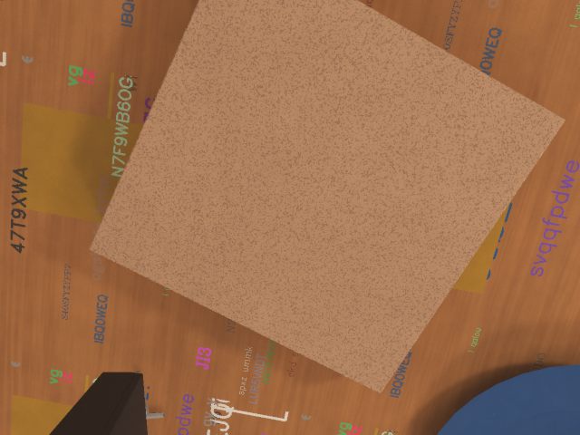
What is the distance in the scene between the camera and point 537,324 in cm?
35.9

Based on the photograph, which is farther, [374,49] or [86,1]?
[86,1]

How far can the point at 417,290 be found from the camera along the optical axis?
318 mm

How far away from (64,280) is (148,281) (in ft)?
0.203

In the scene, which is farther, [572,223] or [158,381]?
[158,381]

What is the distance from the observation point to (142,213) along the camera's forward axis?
0.312 m

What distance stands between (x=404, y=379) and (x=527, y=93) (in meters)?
0.219

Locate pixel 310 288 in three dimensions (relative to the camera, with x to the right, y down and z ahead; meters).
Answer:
(0.013, 0.046, 0.321)

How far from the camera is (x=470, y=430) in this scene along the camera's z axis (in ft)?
1.215

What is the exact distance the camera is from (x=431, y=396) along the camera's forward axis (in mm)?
378

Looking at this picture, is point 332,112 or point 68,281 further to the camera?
point 68,281

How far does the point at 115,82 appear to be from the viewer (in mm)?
326

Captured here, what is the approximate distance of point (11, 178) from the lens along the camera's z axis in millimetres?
345

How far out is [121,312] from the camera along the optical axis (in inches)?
14.53

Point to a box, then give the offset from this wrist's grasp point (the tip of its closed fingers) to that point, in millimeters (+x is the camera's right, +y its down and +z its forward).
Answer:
(319, 177), offset (1, -67, 196)

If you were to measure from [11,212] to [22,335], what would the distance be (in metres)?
0.097

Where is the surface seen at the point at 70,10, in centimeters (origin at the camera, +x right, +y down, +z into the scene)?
(-13.9, -13.1, 31.5)

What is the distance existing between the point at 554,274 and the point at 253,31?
260 millimetres
